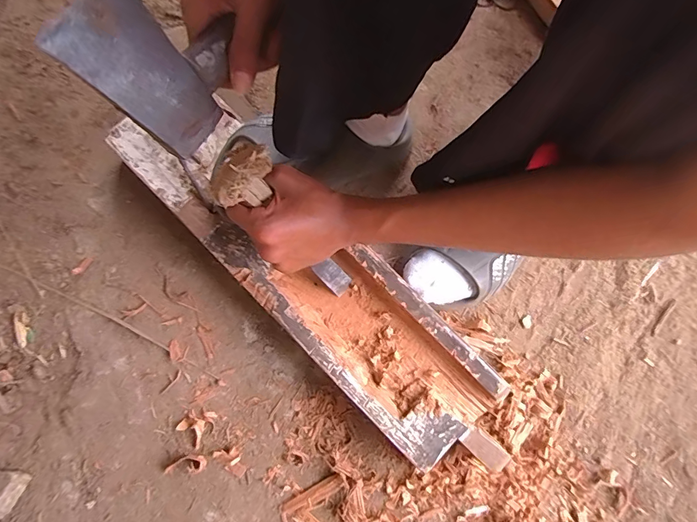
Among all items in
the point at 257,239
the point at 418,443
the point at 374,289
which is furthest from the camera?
the point at 374,289

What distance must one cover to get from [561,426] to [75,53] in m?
0.588

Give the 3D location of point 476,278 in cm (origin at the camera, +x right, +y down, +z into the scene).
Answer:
(15.8, 2.2, 49.4)

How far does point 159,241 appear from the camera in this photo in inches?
20.60

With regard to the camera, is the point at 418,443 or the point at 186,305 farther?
the point at 186,305

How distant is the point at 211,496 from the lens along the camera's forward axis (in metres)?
0.455

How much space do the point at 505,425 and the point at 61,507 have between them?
0.513m

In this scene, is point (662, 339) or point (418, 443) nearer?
point (418, 443)

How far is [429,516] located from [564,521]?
0.158m

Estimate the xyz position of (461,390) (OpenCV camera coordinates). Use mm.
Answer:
(129, 147, 455)

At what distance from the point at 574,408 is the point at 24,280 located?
70.7 centimetres

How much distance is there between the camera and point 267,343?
498mm

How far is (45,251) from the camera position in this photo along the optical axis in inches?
20.34

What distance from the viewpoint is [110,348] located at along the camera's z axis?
48.7 cm

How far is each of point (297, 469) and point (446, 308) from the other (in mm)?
263

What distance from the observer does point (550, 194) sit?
27.9 cm

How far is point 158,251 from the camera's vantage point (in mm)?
518

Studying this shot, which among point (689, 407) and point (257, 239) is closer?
point (257, 239)

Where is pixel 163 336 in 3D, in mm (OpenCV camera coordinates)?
(-225, 92, 491)

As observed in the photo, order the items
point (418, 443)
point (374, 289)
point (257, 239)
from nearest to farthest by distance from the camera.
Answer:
point (257, 239), point (418, 443), point (374, 289)

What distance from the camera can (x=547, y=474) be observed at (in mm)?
477

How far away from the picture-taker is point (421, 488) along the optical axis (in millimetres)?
464

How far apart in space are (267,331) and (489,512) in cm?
33.5
